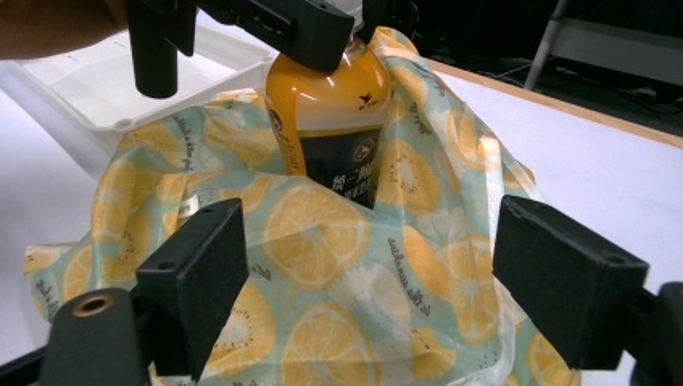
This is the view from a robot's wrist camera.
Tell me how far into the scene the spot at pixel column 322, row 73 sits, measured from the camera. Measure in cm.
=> 14.7 cm
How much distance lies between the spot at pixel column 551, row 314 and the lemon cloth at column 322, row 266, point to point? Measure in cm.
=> 9.7 cm
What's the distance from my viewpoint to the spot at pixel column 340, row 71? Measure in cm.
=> 14.9 cm
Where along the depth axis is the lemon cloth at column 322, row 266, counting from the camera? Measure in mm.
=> 153 mm
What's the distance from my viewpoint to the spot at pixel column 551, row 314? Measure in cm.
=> 7.0 cm
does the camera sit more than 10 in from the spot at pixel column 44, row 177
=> yes
